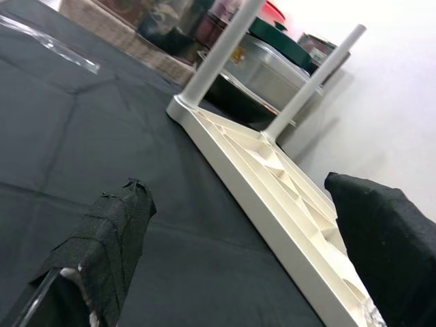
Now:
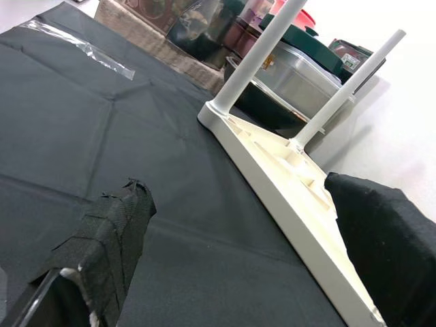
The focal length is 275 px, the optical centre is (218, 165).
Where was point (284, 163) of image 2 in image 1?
[255, 155]
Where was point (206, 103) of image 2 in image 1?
[175, 96]
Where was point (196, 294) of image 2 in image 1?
[158, 282]
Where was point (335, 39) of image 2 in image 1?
[304, 34]
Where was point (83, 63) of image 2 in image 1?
[42, 56]
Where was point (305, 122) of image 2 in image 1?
[276, 115]
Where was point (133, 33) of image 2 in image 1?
[101, 27]
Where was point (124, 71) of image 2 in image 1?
[87, 65]
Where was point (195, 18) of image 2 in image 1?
[165, 12]
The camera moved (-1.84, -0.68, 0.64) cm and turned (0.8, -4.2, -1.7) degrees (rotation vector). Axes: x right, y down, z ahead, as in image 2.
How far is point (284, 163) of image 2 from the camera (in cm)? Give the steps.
Same point in image 1: (255, 155)
Lens distortion: small
Without the rotation = (255, 155) rotated by (-0.8, 4.2, 1.7) degrees = (276, 160)
Shift in x = 276 - 284 = -8 px, too small to triangulate
Depth by eye ~ 72.3 cm
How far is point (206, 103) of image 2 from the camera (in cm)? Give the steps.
Same point in image 1: (175, 96)
Lens distortion: small
Without the rotation = (175, 96) rotated by (-0.8, 4.2, 1.7) degrees = (198, 100)
Shift in x = 198 - 206 = -8 px, too small to triangulate
Depth by eye ~ 57.1 cm
